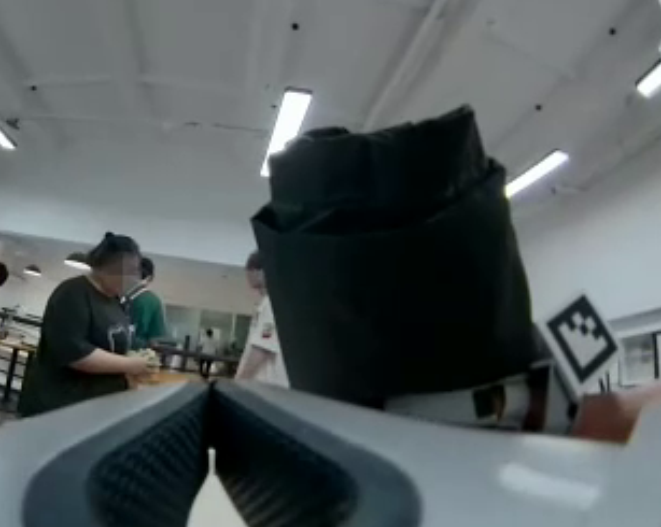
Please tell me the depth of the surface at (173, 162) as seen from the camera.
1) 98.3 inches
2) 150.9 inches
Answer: 2) 150.9 inches
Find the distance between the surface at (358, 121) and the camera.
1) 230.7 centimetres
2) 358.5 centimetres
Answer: 2) 358.5 centimetres
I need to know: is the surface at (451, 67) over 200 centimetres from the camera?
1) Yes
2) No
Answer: 1) Yes
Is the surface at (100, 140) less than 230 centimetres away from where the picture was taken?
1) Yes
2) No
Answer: 2) No
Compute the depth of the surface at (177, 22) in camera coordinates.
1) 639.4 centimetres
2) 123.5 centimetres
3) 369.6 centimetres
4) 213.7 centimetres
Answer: 4) 213.7 centimetres
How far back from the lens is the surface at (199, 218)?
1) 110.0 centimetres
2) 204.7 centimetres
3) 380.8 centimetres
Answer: 3) 380.8 centimetres
